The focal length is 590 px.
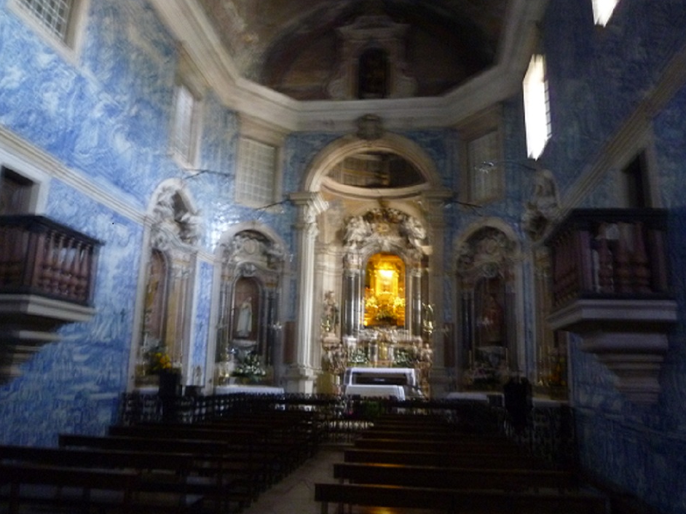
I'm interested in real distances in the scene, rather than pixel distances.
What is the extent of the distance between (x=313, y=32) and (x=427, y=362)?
1109 centimetres

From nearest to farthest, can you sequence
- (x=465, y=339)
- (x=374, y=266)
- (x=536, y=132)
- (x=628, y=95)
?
(x=628, y=95)
(x=536, y=132)
(x=465, y=339)
(x=374, y=266)

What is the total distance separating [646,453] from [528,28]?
9.94m

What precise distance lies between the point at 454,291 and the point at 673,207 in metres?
10.7

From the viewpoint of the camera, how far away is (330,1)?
59.6 feet

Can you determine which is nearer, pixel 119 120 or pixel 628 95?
pixel 628 95

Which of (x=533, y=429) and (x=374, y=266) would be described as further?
(x=374, y=266)

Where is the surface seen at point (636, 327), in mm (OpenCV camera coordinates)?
(2937, 704, 5882)

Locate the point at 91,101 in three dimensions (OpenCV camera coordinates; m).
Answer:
(-4.26, -2.63, 9.96)

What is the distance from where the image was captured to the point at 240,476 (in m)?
7.11

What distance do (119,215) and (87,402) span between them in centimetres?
338

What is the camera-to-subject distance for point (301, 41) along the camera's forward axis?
19046 mm

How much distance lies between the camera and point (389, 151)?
1854cm

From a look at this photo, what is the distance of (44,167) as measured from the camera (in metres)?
8.72

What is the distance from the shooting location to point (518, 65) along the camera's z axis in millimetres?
14660

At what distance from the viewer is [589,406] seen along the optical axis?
8.75m

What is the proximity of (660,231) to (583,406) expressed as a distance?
4.09 meters

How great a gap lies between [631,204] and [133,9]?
385 inches

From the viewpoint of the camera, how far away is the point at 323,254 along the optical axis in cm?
2002

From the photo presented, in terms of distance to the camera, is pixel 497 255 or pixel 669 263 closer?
pixel 669 263

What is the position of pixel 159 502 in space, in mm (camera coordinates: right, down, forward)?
(-1661, 2221, 5307)

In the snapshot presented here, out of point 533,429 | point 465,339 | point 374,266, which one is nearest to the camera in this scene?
point 533,429

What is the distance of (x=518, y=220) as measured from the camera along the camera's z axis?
14.9 m
